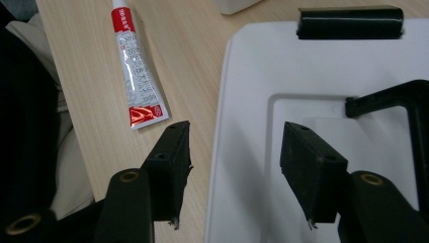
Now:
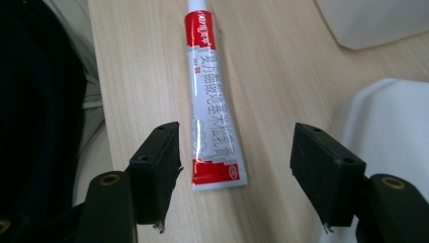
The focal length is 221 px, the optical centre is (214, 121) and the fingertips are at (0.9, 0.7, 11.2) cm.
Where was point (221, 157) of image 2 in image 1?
[147, 102]
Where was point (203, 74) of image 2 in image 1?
[127, 49]
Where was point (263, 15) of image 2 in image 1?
[170, 4]
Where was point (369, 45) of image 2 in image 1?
[238, 9]
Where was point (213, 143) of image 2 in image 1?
[140, 93]
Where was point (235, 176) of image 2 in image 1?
[159, 114]
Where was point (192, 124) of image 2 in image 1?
[125, 84]
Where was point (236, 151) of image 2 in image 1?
[157, 95]
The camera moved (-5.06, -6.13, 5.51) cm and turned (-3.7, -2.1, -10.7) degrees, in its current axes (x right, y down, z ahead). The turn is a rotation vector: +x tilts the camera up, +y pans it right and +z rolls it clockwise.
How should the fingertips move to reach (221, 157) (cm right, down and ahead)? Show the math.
Match in image 1: (147, 102)
Lens distortion: small
With the camera's turn undone = (147, 102) rotated by (3.7, 2.1, 10.7) degrees = (161, 76)
Disparity in y = 76 - 157 = -81 px
Pixels from centre = 76 - 121 = -45 px
Depth = (focal length · move down - pixels from centre · move ahead) / disparity = (221 · (-6.13) - (-45) · 5.51) / (-81) = (-1354.73 - (-247.95)) / (-81) = -1106.78 / (-81) = 13.7 cm
Right of the camera = (x - centre x) · depth / focal length = (221 - 214) · 13.7 / 221 = 0.4 cm
Down from the camera = (y - centre y) · depth / focal length = (157 - 121) · 13.7 / 221 = 2.2 cm
From the fingertips = (right, down, depth) - fingertips = (0.4, 2.2, 13.7) - (0.9, 0.7, 11.2) = (-0.5, 1.5, 2.5) cm
Would the fingertips close on that exact spot? no
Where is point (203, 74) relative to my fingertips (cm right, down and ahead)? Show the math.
Match in image 1: (127, 49)
Lens distortion: small
With the camera's turn undone = (127, 49) rotated by (3.7, 2.1, 10.7) degrees = (150, 19)
Disparity in y = 19 - 74 = -55 px
Pixels from centre = 19 - 121 = -102 px
Depth = (focal length · move down - pixels from centre · move ahead) / disparity = (221 · (-6.13) - (-102) · 5.51) / (-55) = (-1354.73 - (-562.02)) / (-55) = -792.71 / (-55) = 14.4 cm
Right of the camera = (x - centre x) · depth / focal length = (203 - 214) · 14.4 / 221 = -0.7 cm
Down from the camera = (y - centre y) · depth / focal length = (74 - 121) · 14.4 / 221 = -3.1 cm
From the fingertips = (right, down, depth) - fingertips = (-0.7, -3.1, 14.4) - (0.9, 0.7, 11.2) = (-1.6, -3.8, 3.2) cm
Would the fingertips close on that exact spot? no
